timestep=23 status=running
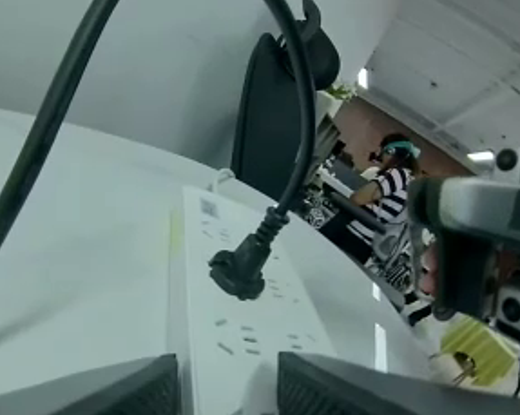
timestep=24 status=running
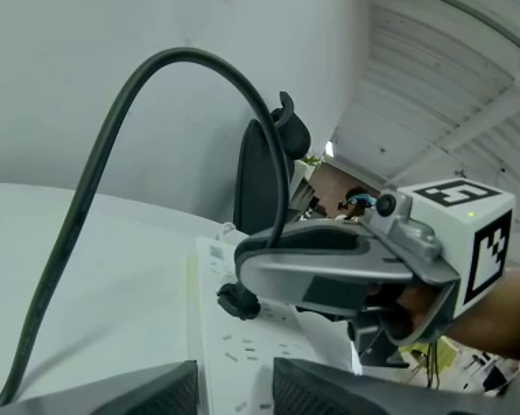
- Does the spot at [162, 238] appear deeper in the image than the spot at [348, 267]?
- Yes
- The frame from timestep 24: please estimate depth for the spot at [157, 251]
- Around 21.2 centimetres
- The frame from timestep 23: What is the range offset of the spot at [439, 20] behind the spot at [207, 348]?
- Around 219.3 centimetres
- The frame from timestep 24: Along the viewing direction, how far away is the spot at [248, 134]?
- Around 57.7 centimetres
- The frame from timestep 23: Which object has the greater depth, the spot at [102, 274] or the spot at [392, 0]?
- The spot at [392, 0]
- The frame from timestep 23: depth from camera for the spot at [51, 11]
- Around 25.2 centimetres
